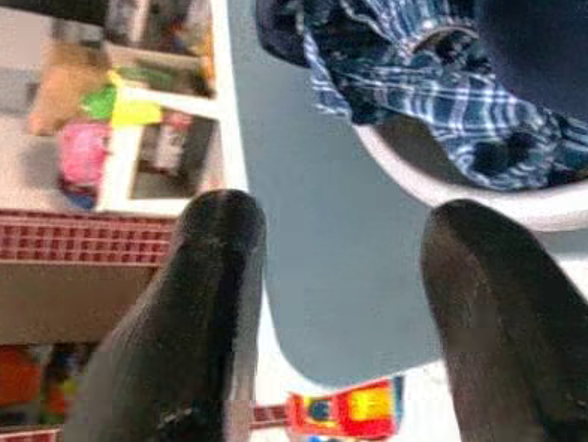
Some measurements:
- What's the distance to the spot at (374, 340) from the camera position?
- 36.4 cm
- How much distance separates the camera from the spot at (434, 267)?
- 9.4 cm
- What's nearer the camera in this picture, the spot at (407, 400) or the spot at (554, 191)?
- the spot at (554, 191)
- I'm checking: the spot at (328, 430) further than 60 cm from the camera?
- yes
